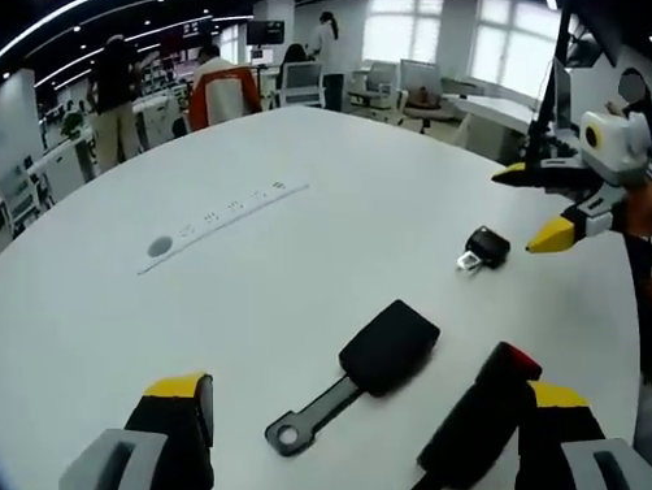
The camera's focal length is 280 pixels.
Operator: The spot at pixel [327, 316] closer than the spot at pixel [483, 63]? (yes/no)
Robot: Yes.
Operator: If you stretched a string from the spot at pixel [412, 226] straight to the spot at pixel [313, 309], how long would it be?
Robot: 0.189 metres.
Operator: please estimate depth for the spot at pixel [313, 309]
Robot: 0.258 metres.
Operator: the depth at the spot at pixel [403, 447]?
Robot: 0.153 metres.
